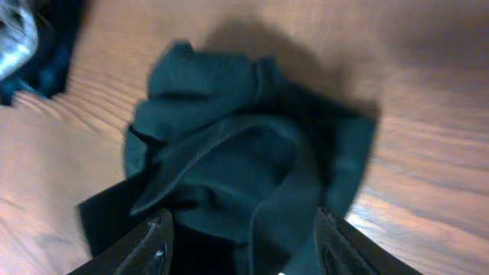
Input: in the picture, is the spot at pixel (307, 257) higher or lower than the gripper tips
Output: lower
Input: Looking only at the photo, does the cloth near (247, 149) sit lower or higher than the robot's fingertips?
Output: higher
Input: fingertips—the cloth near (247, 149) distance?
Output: 10 centimeters
